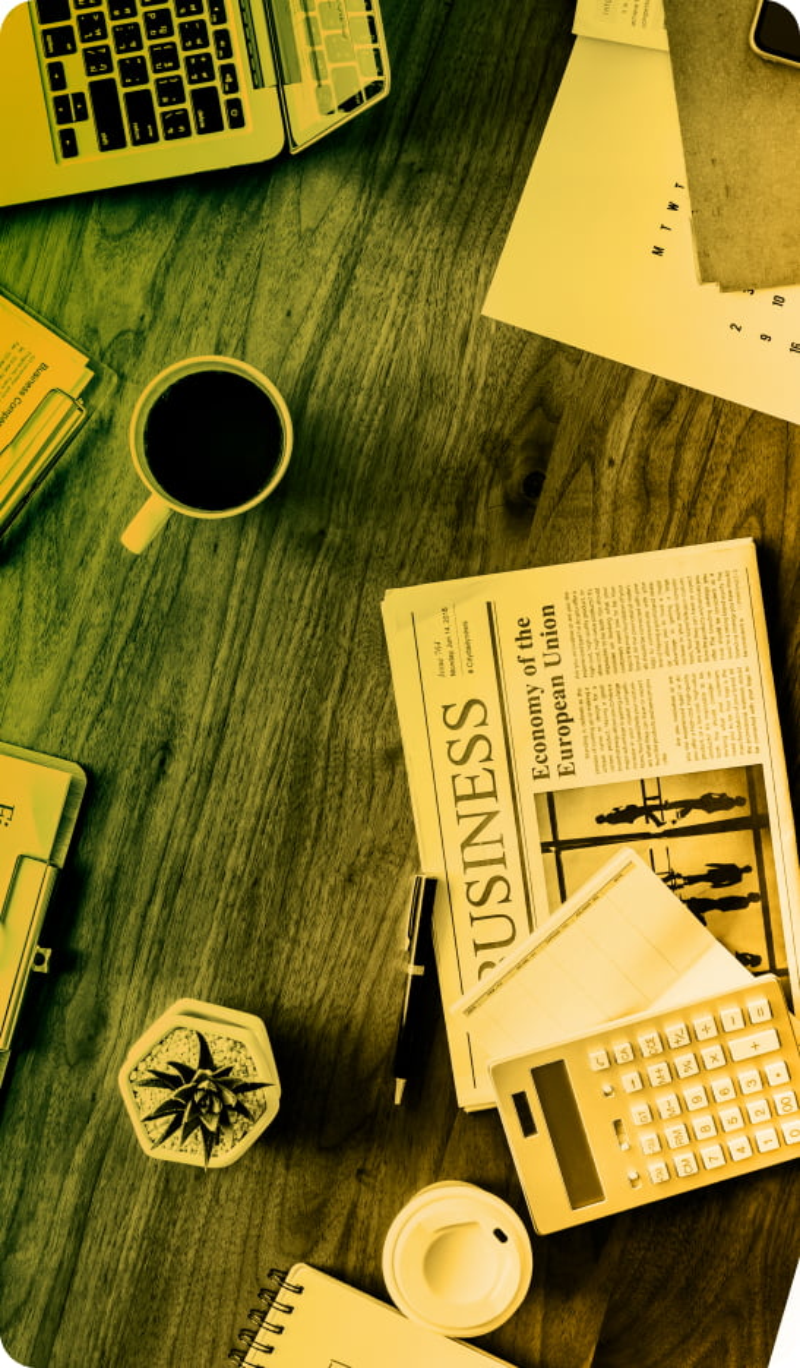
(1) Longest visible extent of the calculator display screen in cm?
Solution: approx. 8.4 cm
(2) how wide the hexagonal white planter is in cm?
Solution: approx. 9.1 cm
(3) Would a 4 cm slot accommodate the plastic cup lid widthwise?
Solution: no
